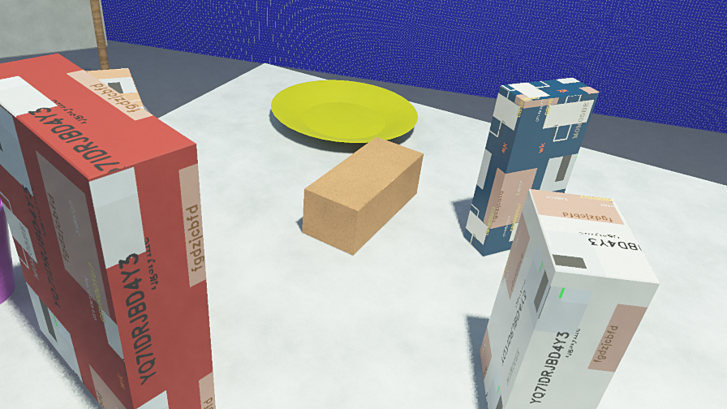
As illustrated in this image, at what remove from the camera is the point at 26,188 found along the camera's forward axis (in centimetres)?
34.1

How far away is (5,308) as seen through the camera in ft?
1.58

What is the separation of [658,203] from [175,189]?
2.118ft

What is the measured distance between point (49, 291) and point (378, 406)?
0.25 m

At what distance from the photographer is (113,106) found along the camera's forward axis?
323 millimetres

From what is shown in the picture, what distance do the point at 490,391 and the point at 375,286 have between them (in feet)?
0.50

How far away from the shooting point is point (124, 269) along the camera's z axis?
30.0 centimetres

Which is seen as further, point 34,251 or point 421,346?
point 421,346

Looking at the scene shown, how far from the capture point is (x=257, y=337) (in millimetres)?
483

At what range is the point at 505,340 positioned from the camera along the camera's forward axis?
418 millimetres

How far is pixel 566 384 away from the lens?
1.244ft

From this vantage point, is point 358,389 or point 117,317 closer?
point 117,317

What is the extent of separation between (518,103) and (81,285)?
1.248 ft

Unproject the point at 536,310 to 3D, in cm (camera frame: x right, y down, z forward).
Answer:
(10.7, 6.5, 35.4)

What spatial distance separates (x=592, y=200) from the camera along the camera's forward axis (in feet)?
1.30

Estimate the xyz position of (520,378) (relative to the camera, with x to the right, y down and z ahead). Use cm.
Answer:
(10.4, 11.5, 37.9)
